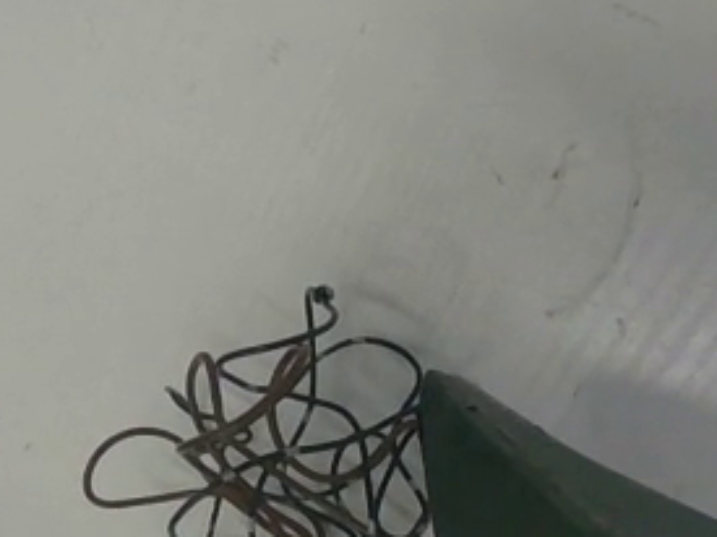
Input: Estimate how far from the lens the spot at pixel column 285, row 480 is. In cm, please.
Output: 23.4 cm
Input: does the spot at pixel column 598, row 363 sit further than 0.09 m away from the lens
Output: yes
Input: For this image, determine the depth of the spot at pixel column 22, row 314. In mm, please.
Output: 277 mm
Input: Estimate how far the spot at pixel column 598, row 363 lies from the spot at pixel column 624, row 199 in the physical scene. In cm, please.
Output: 3.4 cm
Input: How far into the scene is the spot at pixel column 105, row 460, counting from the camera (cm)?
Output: 26.2 cm
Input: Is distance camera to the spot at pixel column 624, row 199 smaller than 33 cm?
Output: yes
